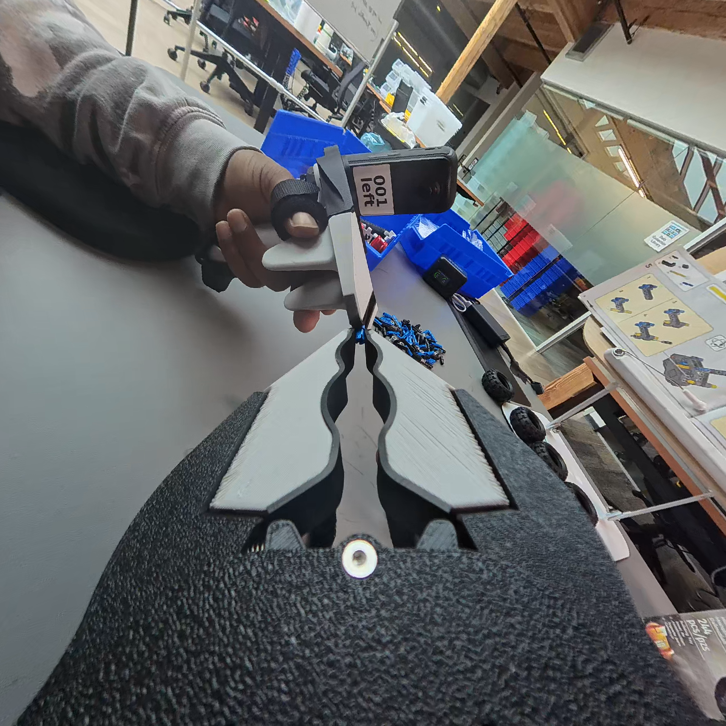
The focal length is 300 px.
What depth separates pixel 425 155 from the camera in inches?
8.82

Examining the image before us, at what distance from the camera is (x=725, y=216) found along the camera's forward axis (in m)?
3.054

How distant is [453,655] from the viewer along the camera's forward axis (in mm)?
42

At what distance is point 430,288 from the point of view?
635 mm

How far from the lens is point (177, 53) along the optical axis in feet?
8.416

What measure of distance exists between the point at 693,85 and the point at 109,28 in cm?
542.3

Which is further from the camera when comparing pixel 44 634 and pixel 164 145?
pixel 164 145

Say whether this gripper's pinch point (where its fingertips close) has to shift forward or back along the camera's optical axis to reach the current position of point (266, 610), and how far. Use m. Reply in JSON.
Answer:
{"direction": "back", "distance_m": 0.107}

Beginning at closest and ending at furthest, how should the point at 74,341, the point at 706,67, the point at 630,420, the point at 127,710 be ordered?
1. the point at 127,710
2. the point at 74,341
3. the point at 630,420
4. the point at 706,67

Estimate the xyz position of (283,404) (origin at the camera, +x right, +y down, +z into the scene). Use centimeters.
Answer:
(-2.3, 1.2, 9.0)

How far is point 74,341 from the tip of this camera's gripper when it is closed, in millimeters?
171

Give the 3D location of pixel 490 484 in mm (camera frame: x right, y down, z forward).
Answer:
(29, 27, 68)

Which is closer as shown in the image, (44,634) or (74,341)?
(44,634)

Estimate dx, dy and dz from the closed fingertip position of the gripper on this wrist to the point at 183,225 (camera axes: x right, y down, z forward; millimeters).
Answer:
(-160, -107, 118)

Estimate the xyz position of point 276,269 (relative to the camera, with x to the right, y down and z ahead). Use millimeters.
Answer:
(-49, -53, 173)

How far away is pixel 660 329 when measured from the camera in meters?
0.381

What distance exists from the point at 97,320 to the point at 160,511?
19.1 cm

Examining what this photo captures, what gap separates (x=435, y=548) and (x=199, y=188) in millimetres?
277

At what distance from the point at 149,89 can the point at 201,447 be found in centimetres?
27.8

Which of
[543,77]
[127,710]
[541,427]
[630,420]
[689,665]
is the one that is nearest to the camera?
[127,710]

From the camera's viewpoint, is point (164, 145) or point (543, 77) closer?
point (164, 145)

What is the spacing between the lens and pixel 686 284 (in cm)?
38.5

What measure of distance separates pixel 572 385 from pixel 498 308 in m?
2.125

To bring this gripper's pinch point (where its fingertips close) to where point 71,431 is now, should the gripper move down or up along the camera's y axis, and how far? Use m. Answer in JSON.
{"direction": "down", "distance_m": 0.049}

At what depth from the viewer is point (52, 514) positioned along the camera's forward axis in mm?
132

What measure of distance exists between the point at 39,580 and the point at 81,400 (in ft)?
0.268

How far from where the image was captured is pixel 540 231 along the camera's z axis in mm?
4405
